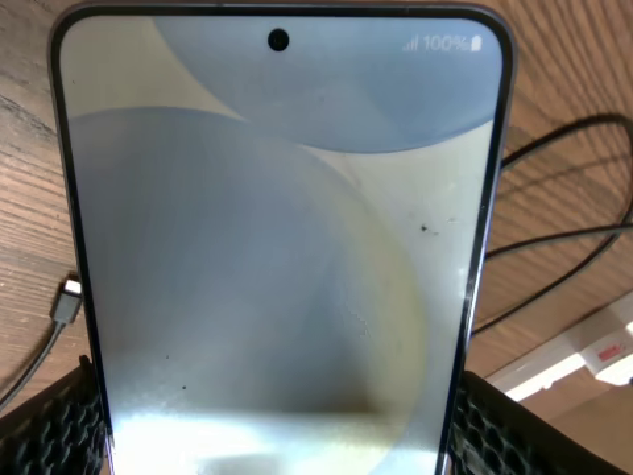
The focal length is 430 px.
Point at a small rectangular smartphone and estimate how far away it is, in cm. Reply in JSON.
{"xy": [280, 129], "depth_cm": 7.1}
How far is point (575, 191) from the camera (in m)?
0.26
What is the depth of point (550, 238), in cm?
29.2
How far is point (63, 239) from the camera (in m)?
0.18
